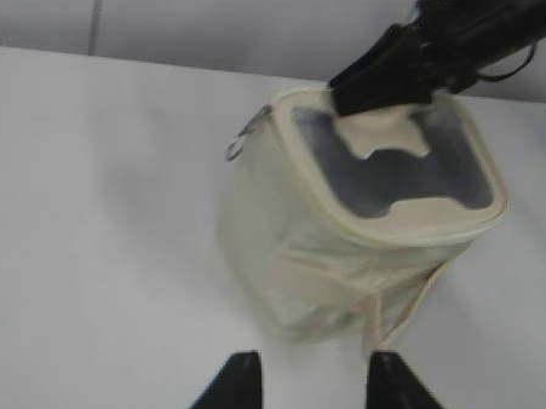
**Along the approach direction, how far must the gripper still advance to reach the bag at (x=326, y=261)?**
~26.7 centimetres.

